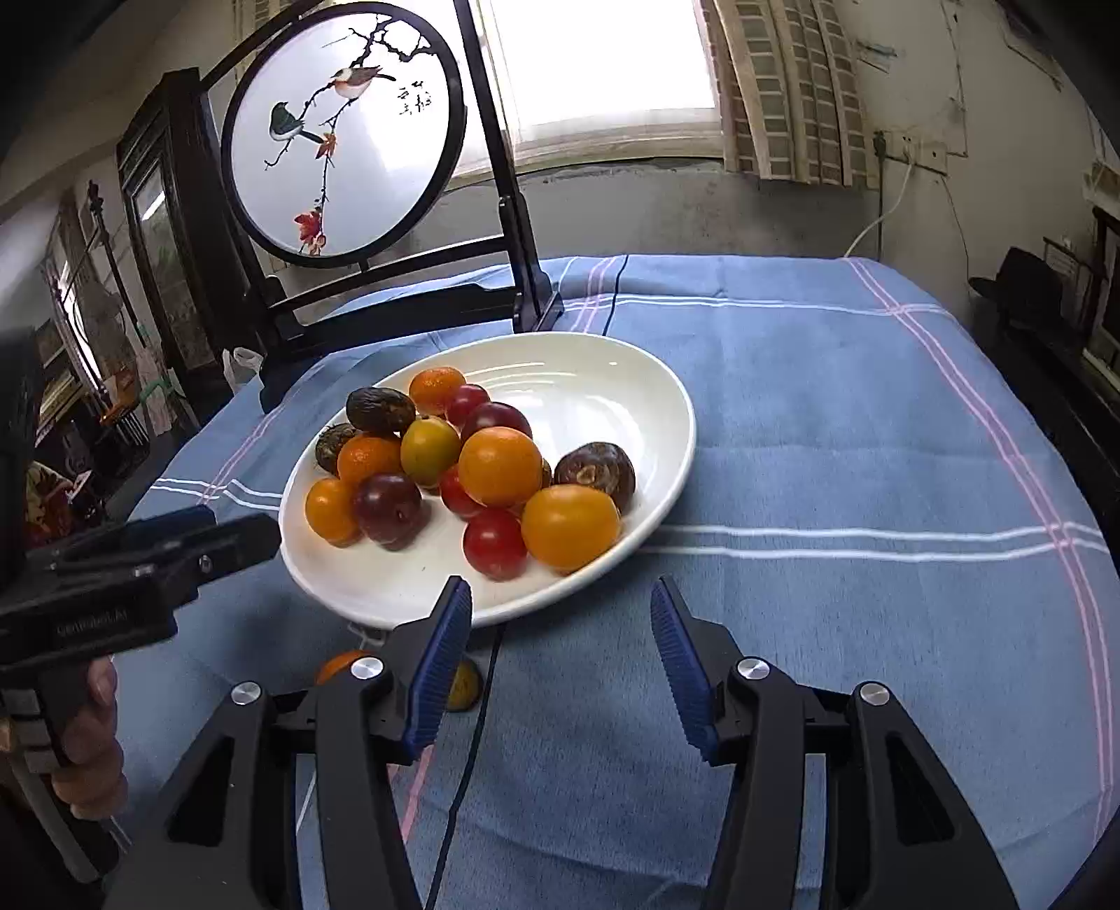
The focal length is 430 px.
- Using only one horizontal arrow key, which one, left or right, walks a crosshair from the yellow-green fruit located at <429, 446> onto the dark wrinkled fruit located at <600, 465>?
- Right.
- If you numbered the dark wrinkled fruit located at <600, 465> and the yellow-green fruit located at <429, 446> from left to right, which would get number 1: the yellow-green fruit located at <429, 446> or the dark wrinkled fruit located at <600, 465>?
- The yellow-green fruit.
